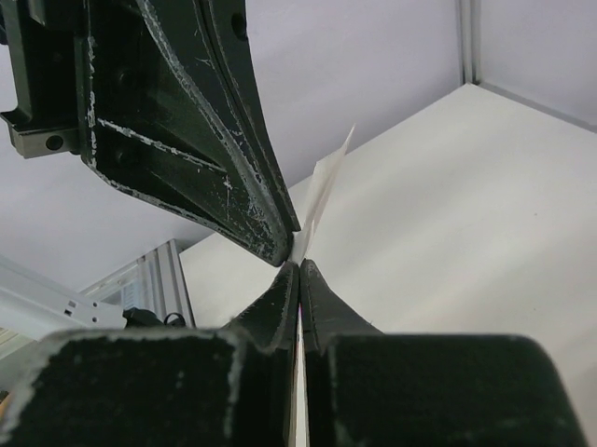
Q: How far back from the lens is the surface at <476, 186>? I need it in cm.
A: 57.9
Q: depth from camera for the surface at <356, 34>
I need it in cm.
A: 65.7
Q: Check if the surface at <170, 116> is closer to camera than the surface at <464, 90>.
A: yes
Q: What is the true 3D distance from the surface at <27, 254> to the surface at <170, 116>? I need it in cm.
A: 73.0
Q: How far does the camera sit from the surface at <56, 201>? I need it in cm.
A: 63.9
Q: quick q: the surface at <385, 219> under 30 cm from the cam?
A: no
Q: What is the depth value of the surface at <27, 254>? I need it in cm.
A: 67.8
